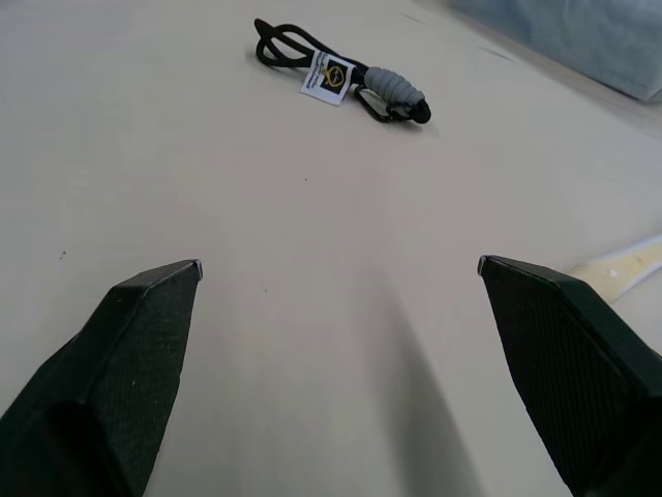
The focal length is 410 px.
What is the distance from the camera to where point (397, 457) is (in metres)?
0.11

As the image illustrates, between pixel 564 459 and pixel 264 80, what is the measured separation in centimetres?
26.2

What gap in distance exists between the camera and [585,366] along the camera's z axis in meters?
0.06

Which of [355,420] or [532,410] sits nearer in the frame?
[532,410]

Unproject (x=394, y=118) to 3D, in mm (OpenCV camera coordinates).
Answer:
(40, -76, 242)

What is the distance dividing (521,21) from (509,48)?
0.090ft

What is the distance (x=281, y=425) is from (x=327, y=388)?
1.7 cm

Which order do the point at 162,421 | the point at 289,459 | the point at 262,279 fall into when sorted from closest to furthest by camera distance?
1. the point at 162,421
2. the point at 289,459
3. the point at 262,279

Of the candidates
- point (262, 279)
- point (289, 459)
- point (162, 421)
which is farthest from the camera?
point (262, 279)

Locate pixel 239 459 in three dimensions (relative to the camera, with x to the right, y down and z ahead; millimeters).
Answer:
(-22, 53, 102)

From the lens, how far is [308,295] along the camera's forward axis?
14.5 cm

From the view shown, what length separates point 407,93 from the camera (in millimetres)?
227

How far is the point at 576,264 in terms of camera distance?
0.577 feet

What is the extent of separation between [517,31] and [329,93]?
0.26m

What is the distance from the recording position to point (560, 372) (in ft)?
0.23

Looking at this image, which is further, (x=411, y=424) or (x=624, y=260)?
(x=624, y=260)

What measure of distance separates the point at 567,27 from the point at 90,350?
43.2 cm

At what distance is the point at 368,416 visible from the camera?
117 mm

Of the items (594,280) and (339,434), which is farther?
(594,280)

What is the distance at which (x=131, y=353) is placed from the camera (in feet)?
0.21

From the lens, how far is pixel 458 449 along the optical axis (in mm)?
112

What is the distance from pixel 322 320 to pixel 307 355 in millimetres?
14

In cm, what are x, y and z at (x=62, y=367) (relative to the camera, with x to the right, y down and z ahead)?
(-3.8, 1.7, 5.9)
